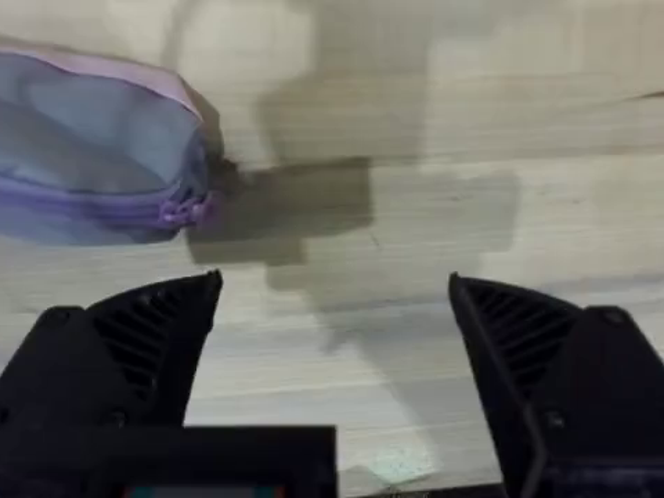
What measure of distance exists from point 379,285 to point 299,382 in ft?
0.280

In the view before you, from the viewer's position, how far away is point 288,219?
11.32 inches

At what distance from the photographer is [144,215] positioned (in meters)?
0.198

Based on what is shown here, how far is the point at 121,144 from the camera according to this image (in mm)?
207

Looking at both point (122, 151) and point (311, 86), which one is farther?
point (311, 86)

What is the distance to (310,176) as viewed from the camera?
0.914 feet

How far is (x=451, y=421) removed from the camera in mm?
359

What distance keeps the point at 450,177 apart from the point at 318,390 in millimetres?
162

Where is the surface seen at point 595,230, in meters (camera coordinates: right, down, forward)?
(0.161, -0.011, 0.310)

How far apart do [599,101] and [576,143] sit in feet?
0.080

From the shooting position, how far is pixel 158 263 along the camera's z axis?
11.42 inches

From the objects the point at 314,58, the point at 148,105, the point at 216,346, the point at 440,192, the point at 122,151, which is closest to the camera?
the point at 122,151

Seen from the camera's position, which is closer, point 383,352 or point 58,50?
point 58,50

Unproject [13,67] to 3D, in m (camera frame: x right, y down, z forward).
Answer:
(-0.138, -0.079, 0.218)

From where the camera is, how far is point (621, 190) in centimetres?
30.0

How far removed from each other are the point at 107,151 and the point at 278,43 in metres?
0.101

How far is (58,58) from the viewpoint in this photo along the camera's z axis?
9.28 inches
